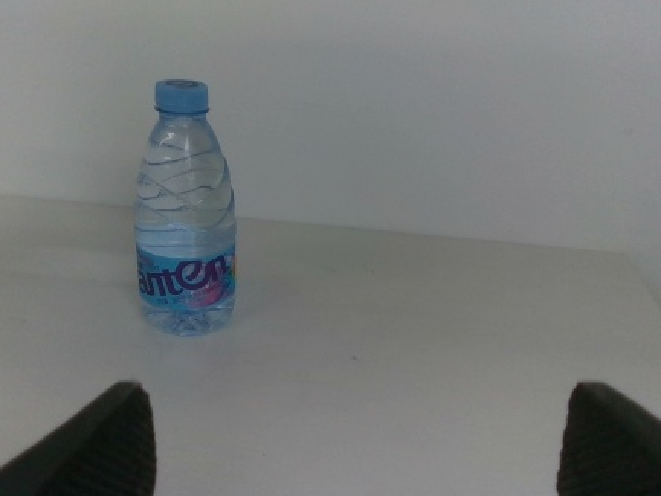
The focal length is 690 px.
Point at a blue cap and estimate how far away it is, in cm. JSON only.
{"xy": [179, 95], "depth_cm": 42.8}
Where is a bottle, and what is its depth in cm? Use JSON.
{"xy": [185, 197], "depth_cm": 44.2}
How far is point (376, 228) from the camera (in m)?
0.672
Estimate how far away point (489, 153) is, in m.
0.629
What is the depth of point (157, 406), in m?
0.409
